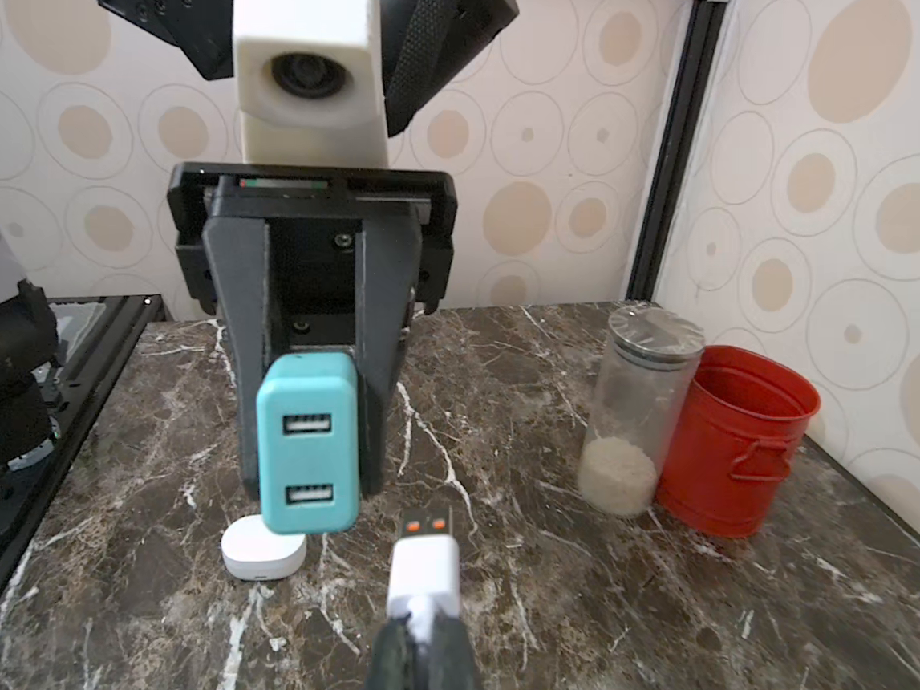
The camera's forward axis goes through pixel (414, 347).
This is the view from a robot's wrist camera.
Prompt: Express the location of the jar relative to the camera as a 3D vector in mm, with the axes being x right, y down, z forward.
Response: (162, 51, 411)

